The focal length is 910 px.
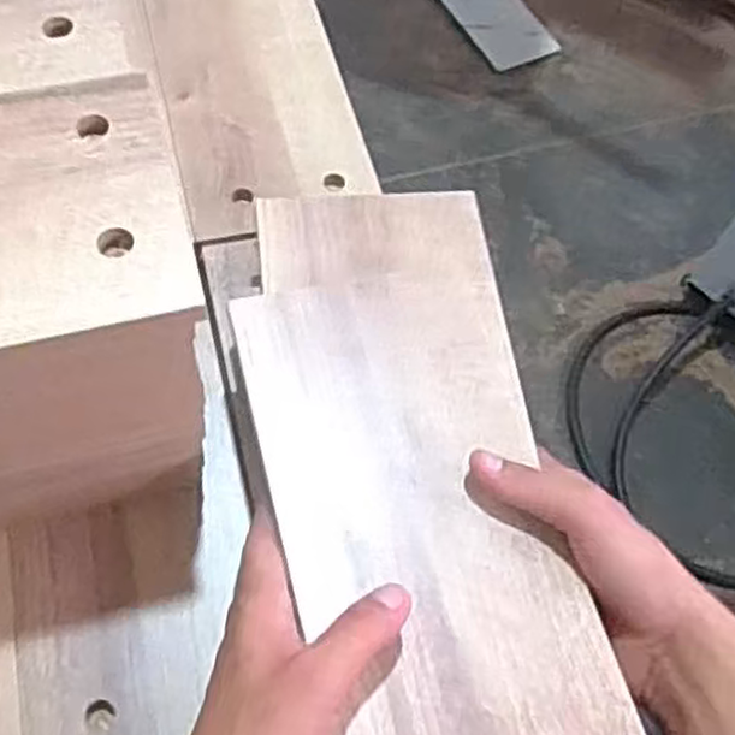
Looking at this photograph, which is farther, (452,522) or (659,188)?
(659,188)

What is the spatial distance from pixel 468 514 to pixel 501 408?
0.206 ft

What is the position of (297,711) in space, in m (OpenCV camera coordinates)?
(-0.027, 0.127, 0.346)

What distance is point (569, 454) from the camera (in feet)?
5.151

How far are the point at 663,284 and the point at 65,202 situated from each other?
1.532 meters

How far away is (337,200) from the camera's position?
53.7cm

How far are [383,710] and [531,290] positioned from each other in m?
1.389

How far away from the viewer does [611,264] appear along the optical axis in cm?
177.8

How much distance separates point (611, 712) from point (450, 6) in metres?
1.895

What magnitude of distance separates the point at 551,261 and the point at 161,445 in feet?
4.550

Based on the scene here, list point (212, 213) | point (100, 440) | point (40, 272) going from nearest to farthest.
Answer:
point (40, 272) < point (100, 440) < point (212, 213)

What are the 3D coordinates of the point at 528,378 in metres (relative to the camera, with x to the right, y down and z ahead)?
(0.275, 0.017, 1.628)

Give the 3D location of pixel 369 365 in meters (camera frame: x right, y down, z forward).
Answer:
(0.000, -0.002, 0.474)

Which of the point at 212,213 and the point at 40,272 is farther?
the point at 212,213

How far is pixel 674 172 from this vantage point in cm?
185.1

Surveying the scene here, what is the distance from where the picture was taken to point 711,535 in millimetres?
1541

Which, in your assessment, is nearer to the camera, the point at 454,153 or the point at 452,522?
the point at 452,522

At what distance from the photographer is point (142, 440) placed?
0.437 metres

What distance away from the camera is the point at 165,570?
48.2 centimetres

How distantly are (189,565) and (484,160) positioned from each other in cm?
150.4

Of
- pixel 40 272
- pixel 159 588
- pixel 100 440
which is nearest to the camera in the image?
pixel 40 272

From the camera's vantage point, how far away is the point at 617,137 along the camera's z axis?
1.882 meters

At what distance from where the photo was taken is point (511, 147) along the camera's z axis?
187.4 centimetres
